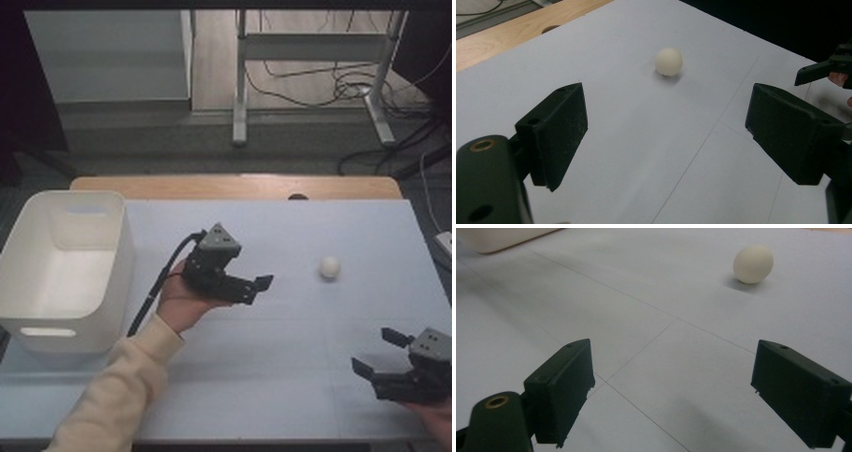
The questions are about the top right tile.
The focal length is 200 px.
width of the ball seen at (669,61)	3.9 cm
